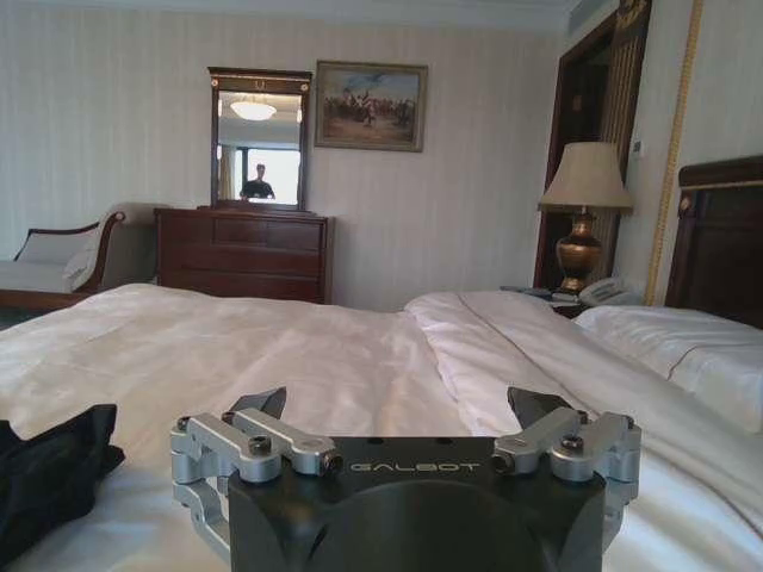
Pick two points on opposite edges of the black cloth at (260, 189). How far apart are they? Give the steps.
Physical size ~ 21.5 cm
Endpoints: (244, 188), (272, 190)
Apparent size = sqrt((272 - 244)**2 + (190 - 188)**2) = 28 px
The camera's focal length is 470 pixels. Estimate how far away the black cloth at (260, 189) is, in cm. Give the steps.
Depth = focal length * physical size / apparent size = 470 * 21.5 / 28 = 360.9 cm
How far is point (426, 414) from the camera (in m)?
0.813
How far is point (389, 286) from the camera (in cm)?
364.8
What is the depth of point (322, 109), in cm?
342.6
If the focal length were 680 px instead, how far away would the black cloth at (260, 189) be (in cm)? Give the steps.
Depth = focal length * physical size / apparent size = 680 * 21.5 / 28 = 522.1 cm
